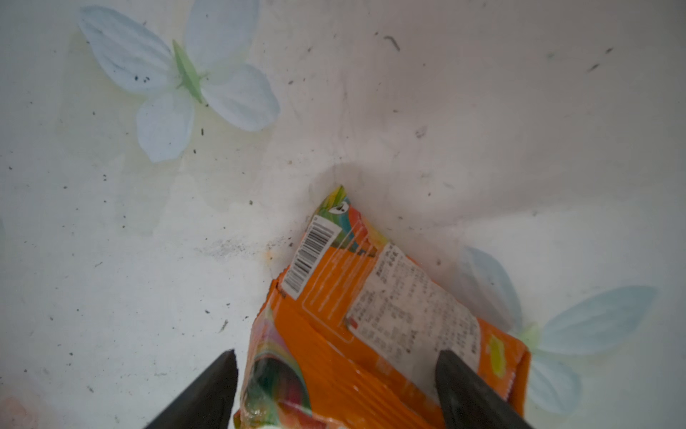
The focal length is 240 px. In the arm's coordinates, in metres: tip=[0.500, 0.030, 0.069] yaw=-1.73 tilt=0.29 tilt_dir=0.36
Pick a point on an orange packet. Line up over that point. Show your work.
Orange packet: at (356, 324)
Spot straight below the gripper: (333, 364)
Gap right in the picture ≈ 0.009 m
Gap up in the picture ≈ 0.015 m
Picture right, in the arm's axes = (cos(yaw), sin(yaw)) = (cos(-1.73), sin(-1.73)) = (-0.159, -0.987)
Picture up, in the arm's axes = (-sin(yaw), cos(yaw)) = (0.987, -0.159)
Move = gap right × picture right + gap up × picture up = 0.009 × (-0.159, -0.987) + 0.015 × (0.987, -0.159) = (0.013, -0.011) m
Goal = tip + move = (0.500, 0.030) + (0.013, -0.011) = (0.513, 0.019) m
Length of the move = √(0.013² + (-0.011)²) = 0.017 m
Lined up to begin with (within 0.02 m)? 0.017 < 0.02, so yes
